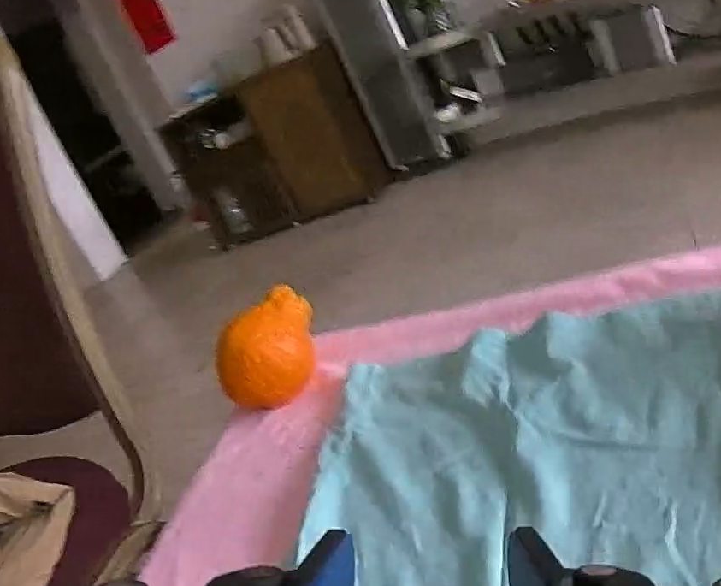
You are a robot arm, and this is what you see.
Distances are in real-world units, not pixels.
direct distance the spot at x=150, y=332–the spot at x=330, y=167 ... 0.93 metres
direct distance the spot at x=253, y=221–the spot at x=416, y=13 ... 1.07 metres
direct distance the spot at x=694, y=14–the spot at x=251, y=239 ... 1.97 metres
